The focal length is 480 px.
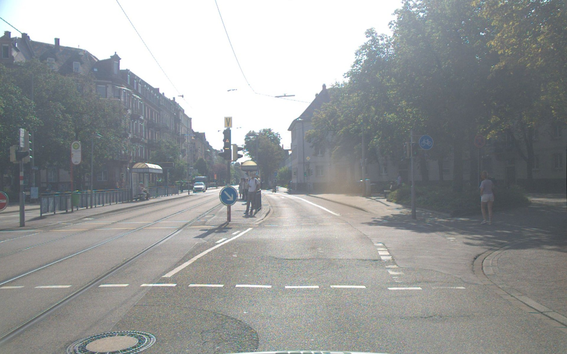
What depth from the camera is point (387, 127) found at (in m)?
25.4

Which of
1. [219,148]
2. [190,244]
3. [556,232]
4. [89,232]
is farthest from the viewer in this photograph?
[219,148]

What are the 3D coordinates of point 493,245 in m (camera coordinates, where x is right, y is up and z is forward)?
(4.84, -1.61, 11.25)

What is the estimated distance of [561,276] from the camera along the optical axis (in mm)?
7383

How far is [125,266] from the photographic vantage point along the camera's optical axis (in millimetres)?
8645

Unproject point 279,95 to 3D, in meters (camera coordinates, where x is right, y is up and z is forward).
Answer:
(-0.75, 6.27, 39.70)

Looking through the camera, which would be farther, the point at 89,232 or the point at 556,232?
the point at 89,232

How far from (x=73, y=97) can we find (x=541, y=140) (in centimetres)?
4845

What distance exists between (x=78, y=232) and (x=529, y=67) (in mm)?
14634

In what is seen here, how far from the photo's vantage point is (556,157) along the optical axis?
4933 centimetres

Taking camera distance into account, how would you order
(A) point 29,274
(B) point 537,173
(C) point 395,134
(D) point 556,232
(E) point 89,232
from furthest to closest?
1. (B) point 537,173
2. (C) point 395,134
3. (E) point 89,232
4. (D) point 556,232
5. (A) point 29,274

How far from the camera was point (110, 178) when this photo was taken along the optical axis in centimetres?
6827

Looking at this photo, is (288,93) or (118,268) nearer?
(118,268)

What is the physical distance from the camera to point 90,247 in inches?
456

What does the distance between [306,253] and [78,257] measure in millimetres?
4678

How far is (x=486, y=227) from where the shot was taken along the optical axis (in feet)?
48.7

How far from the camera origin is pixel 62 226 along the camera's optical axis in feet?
57.6

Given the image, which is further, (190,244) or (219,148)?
(219,148)

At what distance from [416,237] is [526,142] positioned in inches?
1608

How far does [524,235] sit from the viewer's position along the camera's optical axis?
12.7m

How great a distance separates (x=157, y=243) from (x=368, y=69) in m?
17.0

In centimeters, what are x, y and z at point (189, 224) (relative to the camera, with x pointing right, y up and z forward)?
(-356, -172, 1715)

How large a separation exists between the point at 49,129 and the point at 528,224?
39031 mm
